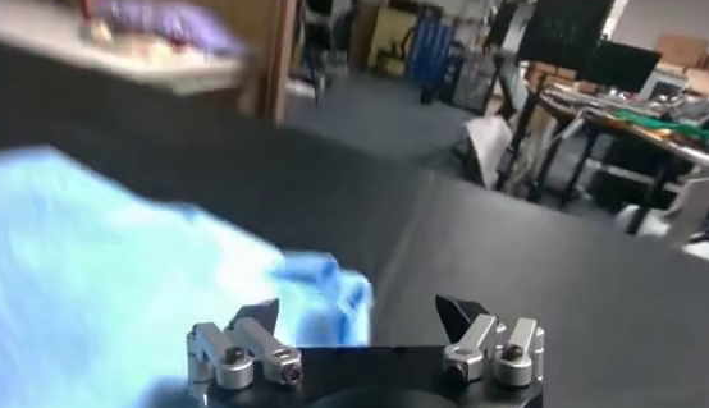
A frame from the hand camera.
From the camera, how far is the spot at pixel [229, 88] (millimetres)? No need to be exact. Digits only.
1160
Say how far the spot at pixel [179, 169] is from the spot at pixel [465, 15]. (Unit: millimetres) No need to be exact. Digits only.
7200
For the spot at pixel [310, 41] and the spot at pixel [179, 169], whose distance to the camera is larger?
spot at pixel [310, 41]
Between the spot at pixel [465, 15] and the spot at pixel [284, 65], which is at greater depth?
spot at pixel [465, 15]
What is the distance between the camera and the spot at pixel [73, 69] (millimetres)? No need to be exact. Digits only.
611
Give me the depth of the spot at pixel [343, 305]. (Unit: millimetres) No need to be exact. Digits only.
234
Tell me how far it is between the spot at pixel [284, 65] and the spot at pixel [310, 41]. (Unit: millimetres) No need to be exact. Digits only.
5286
